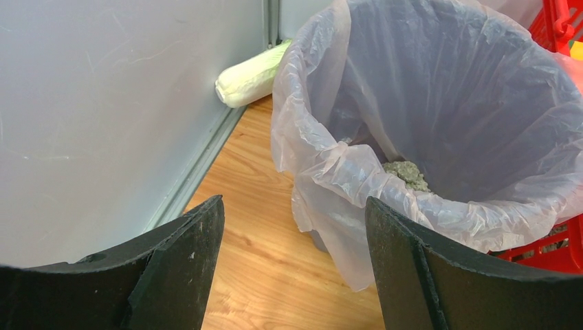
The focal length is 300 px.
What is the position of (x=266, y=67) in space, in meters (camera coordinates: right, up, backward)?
(-0.055, 0.182, -0.535)

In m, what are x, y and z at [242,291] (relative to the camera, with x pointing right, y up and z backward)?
(-0.075, -0.169, -0.406)

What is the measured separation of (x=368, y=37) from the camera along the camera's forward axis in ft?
1.030

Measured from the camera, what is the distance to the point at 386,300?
11.6 centimetres

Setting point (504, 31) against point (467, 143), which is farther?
point (467, 143)

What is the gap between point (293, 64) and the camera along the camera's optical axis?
0.765ft

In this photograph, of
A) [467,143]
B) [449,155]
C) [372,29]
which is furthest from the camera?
[449,155]

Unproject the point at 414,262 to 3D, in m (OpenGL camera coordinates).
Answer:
(0.035, -0.028, -0.090)

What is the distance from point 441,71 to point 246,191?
0.323m

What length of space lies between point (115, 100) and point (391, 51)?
0.317m

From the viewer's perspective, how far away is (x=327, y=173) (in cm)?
18.6

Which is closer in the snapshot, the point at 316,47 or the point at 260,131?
the point at 316,47

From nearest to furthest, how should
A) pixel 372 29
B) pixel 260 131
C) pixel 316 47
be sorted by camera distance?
pixel 316 47, pixel 372 29, pixel 260 131

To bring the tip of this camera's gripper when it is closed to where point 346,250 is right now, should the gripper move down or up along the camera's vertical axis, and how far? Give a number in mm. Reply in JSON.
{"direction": "down", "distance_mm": 47}

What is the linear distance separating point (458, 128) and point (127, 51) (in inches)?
15.59

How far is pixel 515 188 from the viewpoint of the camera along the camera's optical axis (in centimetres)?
21.4

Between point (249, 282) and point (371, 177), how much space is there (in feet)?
0.976

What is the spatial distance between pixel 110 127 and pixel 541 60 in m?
0.446

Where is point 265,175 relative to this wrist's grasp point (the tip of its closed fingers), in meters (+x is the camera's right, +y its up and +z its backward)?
(-0.052, 0.005, -0.350)

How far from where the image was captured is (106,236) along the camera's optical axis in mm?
402

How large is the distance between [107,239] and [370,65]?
0.410m

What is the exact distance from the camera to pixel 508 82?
0.956 feet

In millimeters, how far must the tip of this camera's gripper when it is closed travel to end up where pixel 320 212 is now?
61

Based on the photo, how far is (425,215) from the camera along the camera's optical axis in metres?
0.175

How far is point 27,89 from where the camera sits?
244mm

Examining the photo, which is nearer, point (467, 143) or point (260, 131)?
point (467, 143)

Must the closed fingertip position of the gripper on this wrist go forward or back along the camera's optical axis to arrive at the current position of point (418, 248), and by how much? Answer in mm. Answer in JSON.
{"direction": "back", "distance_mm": 62}
